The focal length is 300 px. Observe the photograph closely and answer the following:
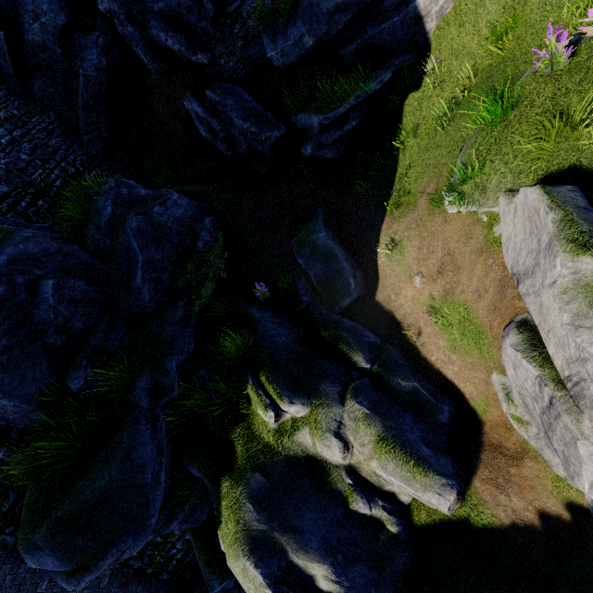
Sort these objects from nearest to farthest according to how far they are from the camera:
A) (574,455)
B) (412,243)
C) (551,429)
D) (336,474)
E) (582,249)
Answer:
(582,249), (574,455), (551,429), (336,474), (412,243)

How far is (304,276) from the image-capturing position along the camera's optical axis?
8797mm

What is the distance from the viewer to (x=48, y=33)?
1187 cm

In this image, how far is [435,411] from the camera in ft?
19.4

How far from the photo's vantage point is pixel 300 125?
32.1 ft

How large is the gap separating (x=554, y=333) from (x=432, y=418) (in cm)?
324

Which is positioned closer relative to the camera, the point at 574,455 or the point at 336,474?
the point at 574,455

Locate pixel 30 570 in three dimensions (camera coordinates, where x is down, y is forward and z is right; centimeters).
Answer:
(688, 745, -670)

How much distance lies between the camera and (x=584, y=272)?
3008 mm

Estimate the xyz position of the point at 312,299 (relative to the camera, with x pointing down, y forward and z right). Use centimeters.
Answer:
(9, 818, 45)

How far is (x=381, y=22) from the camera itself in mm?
7281

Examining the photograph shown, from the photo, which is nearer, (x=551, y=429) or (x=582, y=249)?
(x=582, y=249)

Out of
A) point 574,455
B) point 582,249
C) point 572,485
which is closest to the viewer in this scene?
point 582,249

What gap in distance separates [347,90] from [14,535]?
1400cm

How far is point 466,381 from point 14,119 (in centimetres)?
1787

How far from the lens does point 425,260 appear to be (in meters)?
6.54

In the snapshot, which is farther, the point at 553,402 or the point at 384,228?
the point at 384,228

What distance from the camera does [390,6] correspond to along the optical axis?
7004 millimetres

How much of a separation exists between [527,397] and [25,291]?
9.90 metres

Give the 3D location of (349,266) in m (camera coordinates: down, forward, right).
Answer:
(-0.82, 8.09, 1.45)

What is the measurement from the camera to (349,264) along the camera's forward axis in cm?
818

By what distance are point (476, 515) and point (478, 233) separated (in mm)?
4802

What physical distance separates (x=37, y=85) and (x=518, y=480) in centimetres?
2031
